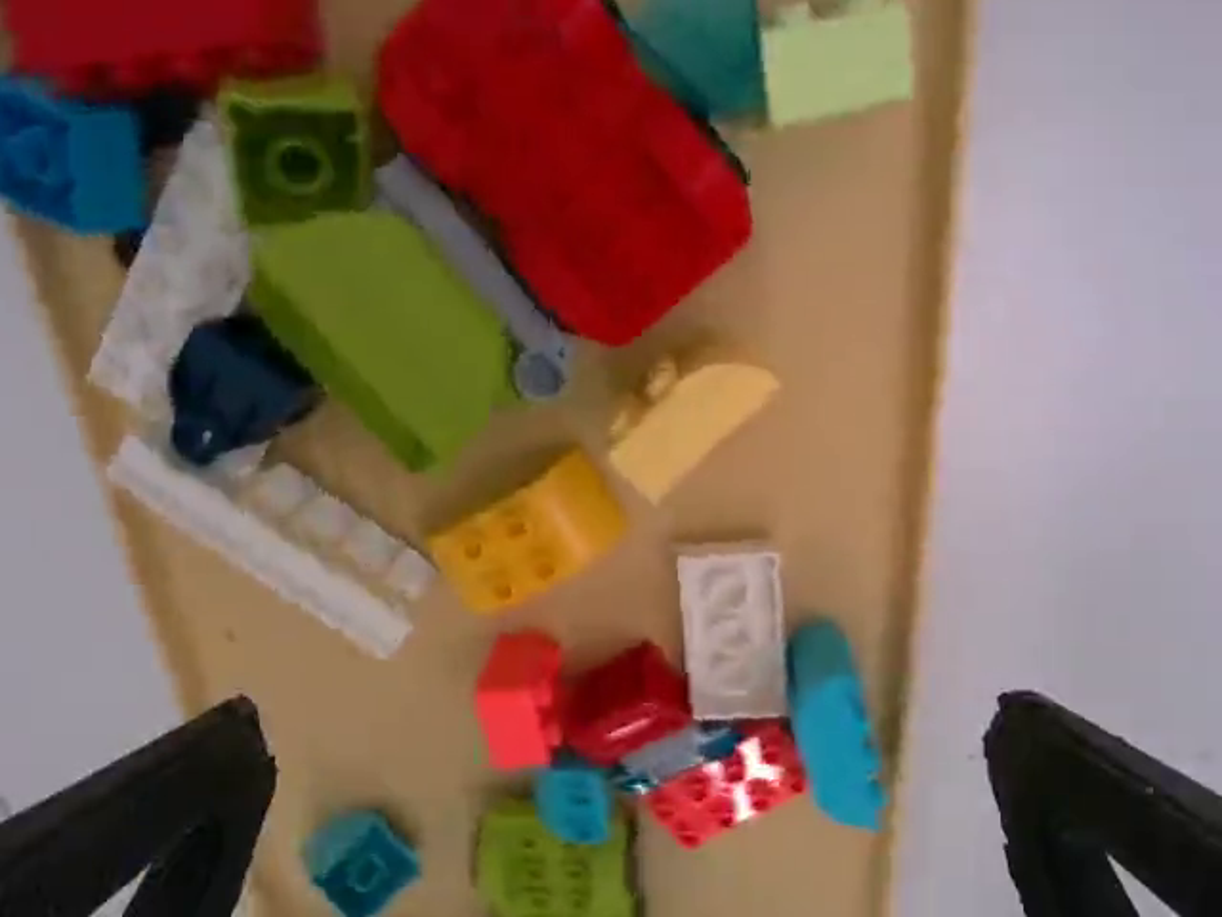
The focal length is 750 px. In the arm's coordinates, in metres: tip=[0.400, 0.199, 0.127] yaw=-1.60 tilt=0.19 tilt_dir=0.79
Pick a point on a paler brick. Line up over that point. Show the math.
Paler brick: at (692, 423)
Going straight down, the gripper lands at: (688, 457)
Error right in the picture ≈ 0.002 m
Error up in the picture ≈ 0.010 m
Picture right, in the arm's axes = (cos(yaw), sin(yaw)) = (cos(-1.60), sin(-1.60)) = (-0.029, -1.000)
Picture up, in the arm's axes = (-sin(yaw), cos(yaw)) = (1.000, -0.029)
Move = error right × picture right + error up × picture up = 0.002 × (-0.029, -1.000) + 0.010 × (1.000, -0.029) = (0.010, -0.002) m
New position = tip + move = (0.400, 0.199) + (0.010, -0.002) = (0.410, 0.197) m
Distance to move = √(0.010² + (-0.002)²) = 0.010 m
Lined up before the move (within 0.02 m)? 0.010 < 0.02, so yes
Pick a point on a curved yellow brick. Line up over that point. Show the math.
Curved yellow brick: at (526, 535)
Going straight down, the gripper lands at: (688, 457)
Error right in the picture ≈ -0.049 m
Error up in the picture ≈ -0.030 m
Picture right, in the arm's axes = (cos(yaw), sin(yaw)) = (cos(-1.60), sin(-1.60)) = (-0.029, -1.000)
Picture up, in the arm's axes = (-sin(yaw), cos(yaw)) = (1.000, -0.029)
Move = error right × picture right + error up × picture up = -0.049 × (-0.029, -1.000) + (-0.030) × (1.000, -0.029) = (-0.029, 0.050) m
New position = tip + move = (0.400, 0.199) + (-0.029, 0.050) = (0.371, 0.249) m
Distance to move = √((-0.029)² + 0.050²) = 0.058 m
Lined up before the move (within 0.02 m)? 0.058 ≥ 0.02, so no
